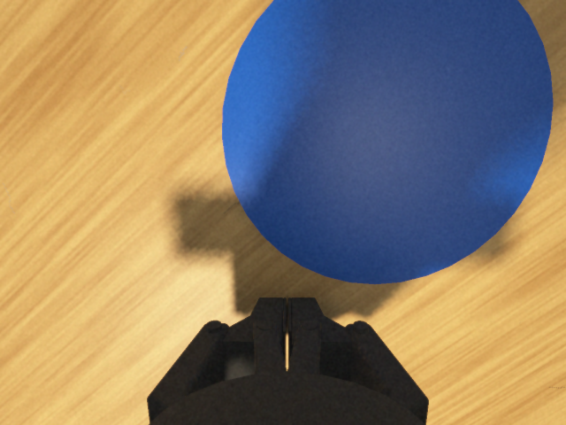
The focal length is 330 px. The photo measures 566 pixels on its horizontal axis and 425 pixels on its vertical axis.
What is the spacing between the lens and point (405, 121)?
0.101 m

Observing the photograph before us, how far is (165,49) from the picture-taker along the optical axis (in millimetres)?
101

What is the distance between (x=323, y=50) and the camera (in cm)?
9.6

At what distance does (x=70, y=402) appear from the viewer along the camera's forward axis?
5.29 inches

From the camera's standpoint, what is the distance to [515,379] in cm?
12.7

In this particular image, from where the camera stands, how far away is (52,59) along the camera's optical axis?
0.335ft

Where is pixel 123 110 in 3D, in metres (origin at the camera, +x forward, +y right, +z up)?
(0.105, -0.050, 0.032)

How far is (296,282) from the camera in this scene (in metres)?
0.119

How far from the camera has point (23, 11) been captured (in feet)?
0.324

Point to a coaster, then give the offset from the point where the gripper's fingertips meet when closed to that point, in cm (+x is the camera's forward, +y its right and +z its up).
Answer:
[386, 130], offset (-2.0, 3.0, 6.4)

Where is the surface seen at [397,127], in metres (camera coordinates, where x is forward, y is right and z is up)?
(0.101, 0.035, 0.026)
